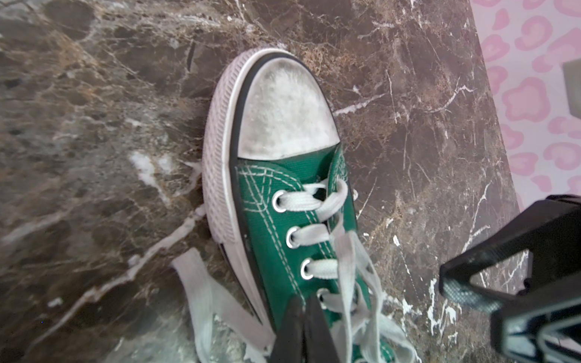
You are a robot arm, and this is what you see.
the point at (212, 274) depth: 0.14 metres
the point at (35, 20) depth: 0.10 metres
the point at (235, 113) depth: 0.11 metres
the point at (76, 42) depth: 0.11 metres
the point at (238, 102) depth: 0.11 metres
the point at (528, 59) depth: 0.49 metres
